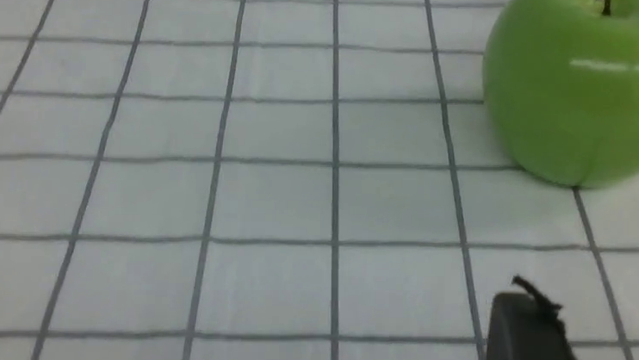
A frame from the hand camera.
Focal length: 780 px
Comparing the point at (262, 48) with the point at (430, 288), the object at greater depth is the point at (262, 48).
Taking depth into account, the point at (43, 209) and the point at (9, 85) are 81 millimetres apart.
The distance from the camera to the point at (553, 148) comes out to 294 millimetres.
The point at (43, 209) appears at a camera distance of 298 millimetres.
The distance separating the point at (617, 212) and the point at (262, 48) is roughly 176 millimetres.
